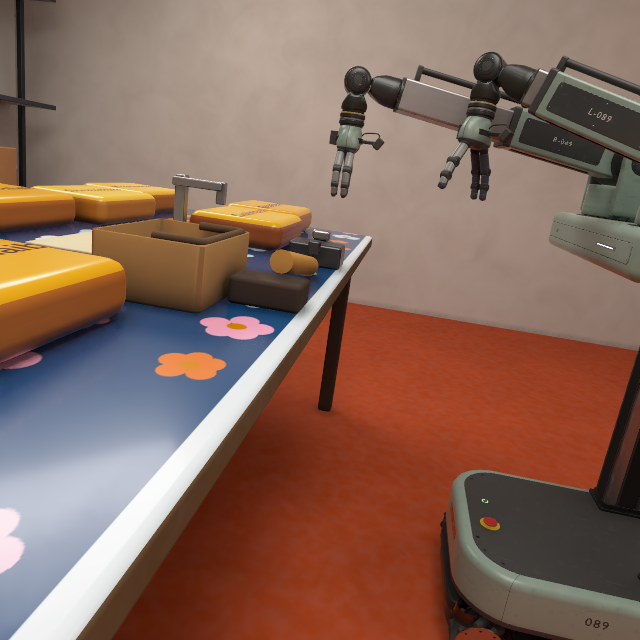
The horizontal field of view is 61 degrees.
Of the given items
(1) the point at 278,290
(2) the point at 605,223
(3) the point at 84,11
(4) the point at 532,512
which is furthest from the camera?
(3) the point at 84,11

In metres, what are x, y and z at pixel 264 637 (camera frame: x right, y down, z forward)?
(-0.126, 0.724, 1.233)

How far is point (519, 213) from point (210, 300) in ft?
12.31

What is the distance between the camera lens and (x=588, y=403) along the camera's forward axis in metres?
2.97

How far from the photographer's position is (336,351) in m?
2.34

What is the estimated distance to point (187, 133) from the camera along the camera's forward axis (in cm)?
441.6

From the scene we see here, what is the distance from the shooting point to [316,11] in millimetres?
4034

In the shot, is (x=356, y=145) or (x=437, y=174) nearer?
(x=356, y=145)

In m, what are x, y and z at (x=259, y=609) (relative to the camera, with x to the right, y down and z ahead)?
(-0.146, 0.700, 1.308)

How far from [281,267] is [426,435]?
1.57m

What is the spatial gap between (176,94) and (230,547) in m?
3.87

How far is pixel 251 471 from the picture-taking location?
1.88 metres

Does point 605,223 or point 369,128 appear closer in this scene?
point 605,223

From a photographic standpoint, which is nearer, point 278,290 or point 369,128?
point 278,290

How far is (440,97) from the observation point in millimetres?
1222

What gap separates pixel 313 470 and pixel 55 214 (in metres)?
1.18

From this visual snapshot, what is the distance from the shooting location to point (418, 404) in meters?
2.64

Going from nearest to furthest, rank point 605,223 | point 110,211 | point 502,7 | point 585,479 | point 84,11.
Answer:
point 605,223, point 110,211, point 585,479, point 502,7, point 84,11

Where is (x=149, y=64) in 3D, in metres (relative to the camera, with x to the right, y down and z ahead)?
(-1.365, -2.046, 4.331)

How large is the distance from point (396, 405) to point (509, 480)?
1.07 m

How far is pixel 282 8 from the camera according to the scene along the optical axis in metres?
4.07

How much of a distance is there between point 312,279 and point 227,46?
3.65 meters

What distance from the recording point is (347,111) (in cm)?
124.9
